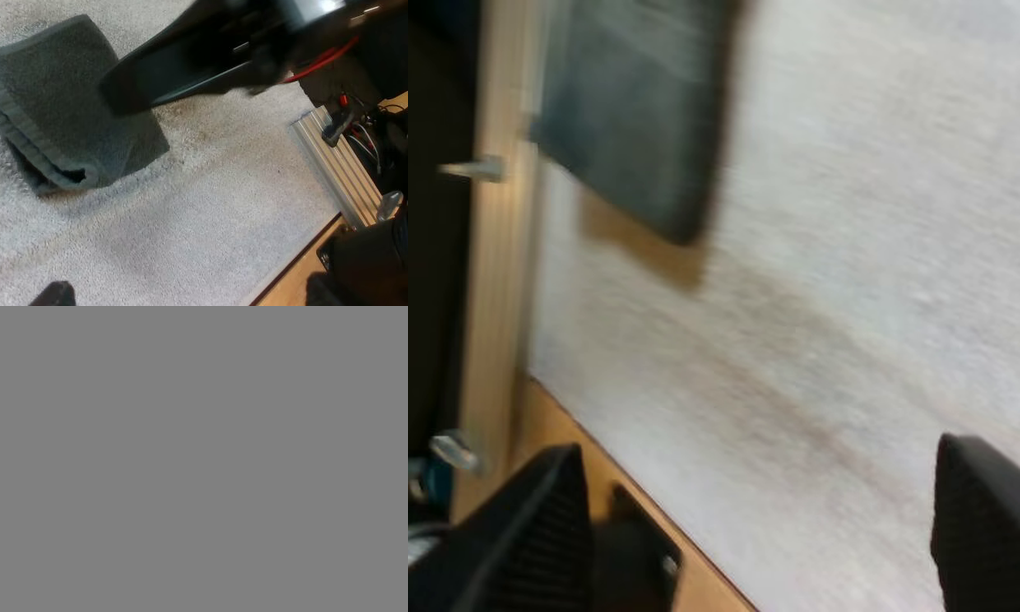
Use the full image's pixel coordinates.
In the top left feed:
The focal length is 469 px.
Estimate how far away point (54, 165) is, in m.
0.360
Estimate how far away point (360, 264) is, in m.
0.492
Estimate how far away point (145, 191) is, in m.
0.419
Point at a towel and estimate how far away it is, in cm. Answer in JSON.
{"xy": [61, 101], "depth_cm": 39.6}
